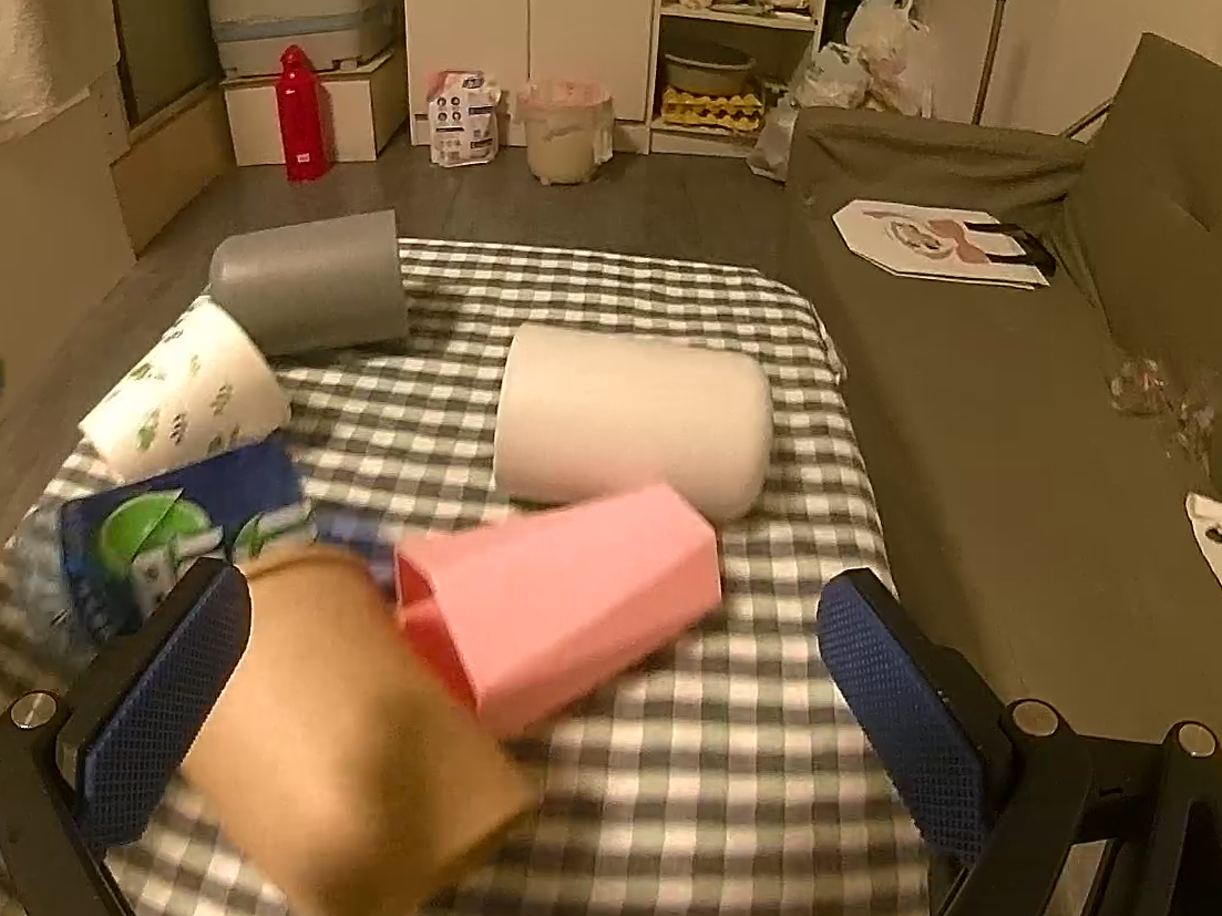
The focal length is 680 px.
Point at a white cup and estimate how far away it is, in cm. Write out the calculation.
Location: (627, 430)
Edge pixels: (498, 409), (771, 440)
Size in pixels = √((771 − 498)² + (440 − 409)²) = 275 px
Physical size ≈ 10.1 cm
Distance from the camera = focal length × physical size ÷ size in pixels = 680 × 10.1 ÷ 275 = 25.0 cm
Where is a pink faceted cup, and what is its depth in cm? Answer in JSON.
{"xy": [572, 601], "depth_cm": 19.0}
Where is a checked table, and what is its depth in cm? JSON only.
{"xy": [705, 878], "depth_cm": 16.2}
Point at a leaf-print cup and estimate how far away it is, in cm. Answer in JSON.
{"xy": [190, 391], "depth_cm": 25.9}
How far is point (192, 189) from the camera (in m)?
1.72
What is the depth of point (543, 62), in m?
1.78
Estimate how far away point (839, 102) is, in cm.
165.3
